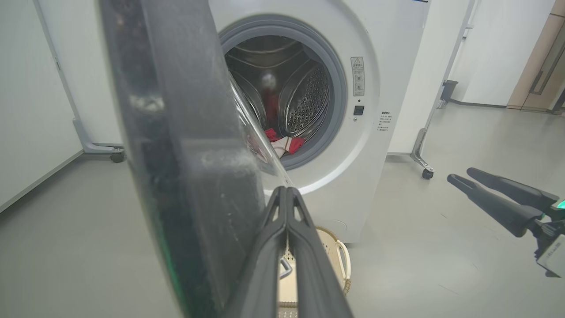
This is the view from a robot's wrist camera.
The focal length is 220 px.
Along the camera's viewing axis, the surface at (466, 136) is 173.9 cm out.
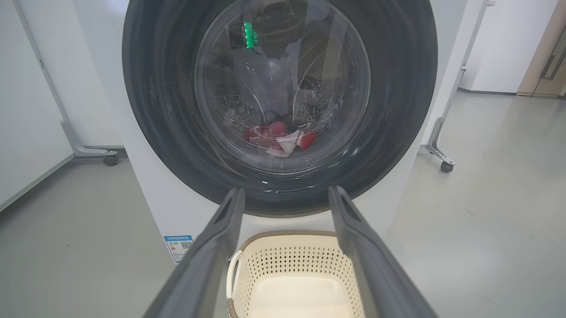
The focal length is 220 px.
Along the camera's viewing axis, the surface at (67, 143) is 95.3 cm out.
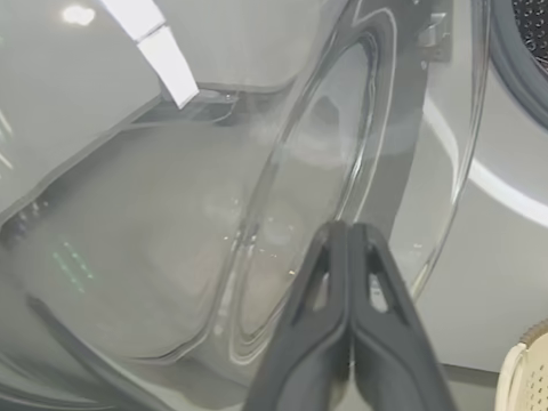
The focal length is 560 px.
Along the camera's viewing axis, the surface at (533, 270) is 49.7 cm out.
